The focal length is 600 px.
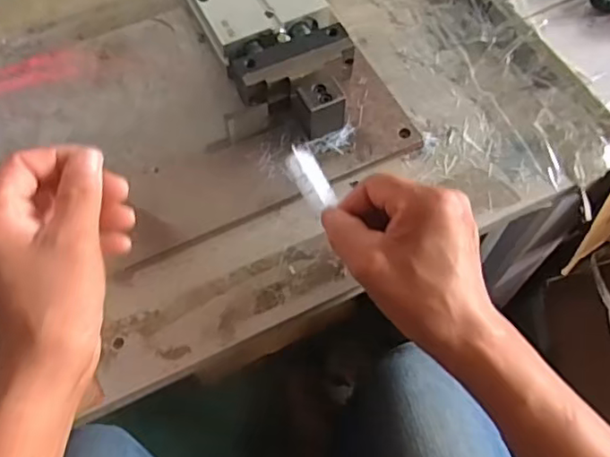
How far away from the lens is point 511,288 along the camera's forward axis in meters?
0.961

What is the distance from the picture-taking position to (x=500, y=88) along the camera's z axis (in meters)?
0.507

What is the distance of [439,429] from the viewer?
1.659ft

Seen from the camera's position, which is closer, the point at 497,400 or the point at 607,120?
the point at 497,400

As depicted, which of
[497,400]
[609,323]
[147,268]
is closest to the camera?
[497,400]

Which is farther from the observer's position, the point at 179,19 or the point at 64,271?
the point at 179,19

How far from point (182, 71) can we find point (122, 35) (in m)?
0.074

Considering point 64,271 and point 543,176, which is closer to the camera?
point 64,271

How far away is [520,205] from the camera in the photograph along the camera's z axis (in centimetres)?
46.0

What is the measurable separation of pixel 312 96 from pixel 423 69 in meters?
0.131

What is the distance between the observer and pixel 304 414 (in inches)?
40.78

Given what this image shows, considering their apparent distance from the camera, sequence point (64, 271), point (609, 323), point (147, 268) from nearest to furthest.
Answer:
point (64, 271)
point (147, 268)
point (609, 323)

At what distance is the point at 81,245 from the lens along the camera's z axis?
31.1cm

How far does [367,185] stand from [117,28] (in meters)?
0.310

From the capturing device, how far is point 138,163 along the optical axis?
18.29 inches

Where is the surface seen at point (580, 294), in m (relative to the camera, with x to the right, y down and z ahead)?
(0.396, 0.094, 0.871)

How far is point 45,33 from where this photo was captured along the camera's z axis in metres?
0.544

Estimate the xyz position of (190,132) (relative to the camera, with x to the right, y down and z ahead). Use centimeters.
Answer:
(-9.3, -7.8, 48.1)

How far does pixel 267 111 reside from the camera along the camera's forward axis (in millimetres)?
465

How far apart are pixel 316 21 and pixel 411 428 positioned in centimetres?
35.1

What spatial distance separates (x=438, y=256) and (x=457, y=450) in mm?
238

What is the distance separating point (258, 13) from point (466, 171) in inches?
8.31

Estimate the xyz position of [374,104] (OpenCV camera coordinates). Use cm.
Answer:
(5.7, -10.2, 49.0)
